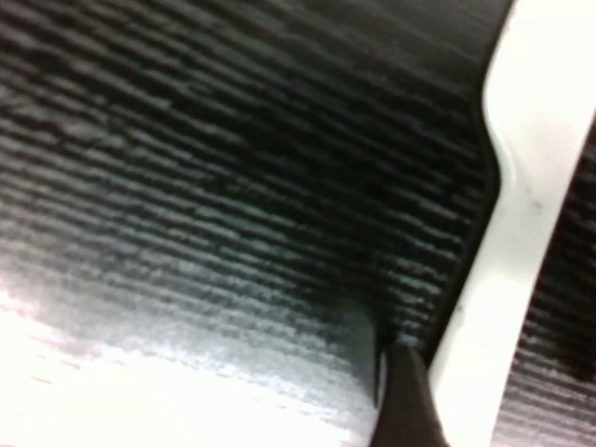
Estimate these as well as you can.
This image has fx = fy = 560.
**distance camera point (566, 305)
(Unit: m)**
Around 0.124 metres.

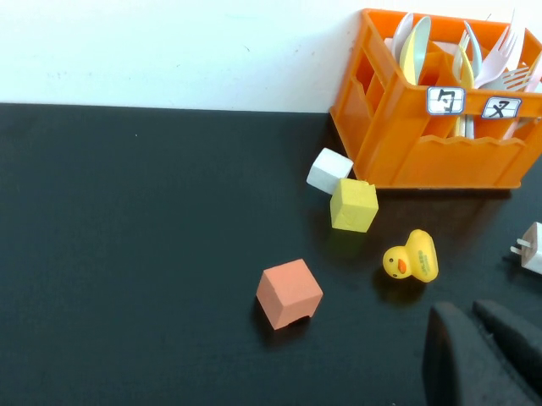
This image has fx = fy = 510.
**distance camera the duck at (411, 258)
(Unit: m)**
Around 0.481 metres.

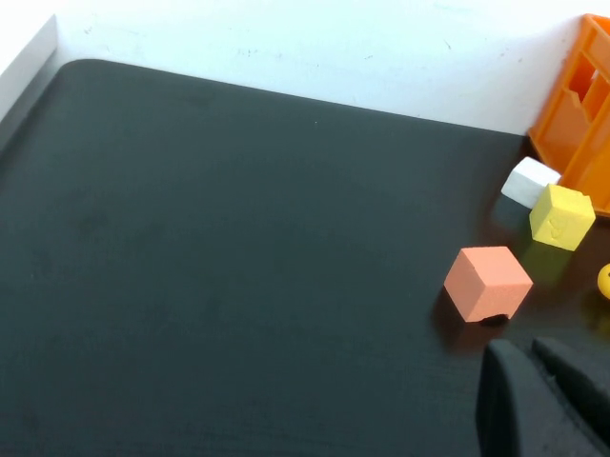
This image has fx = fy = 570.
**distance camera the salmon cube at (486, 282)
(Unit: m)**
Around 0.387 metres.

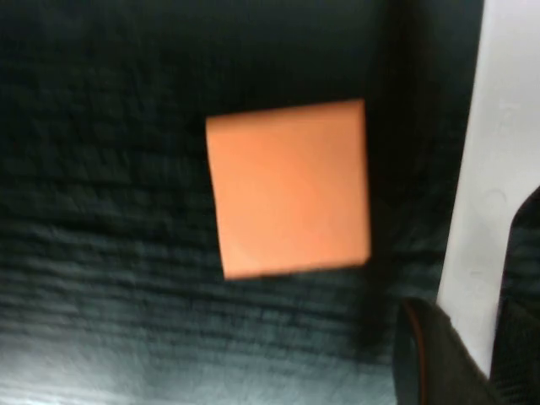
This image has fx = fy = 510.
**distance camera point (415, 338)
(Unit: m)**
Around 0.095 metres.

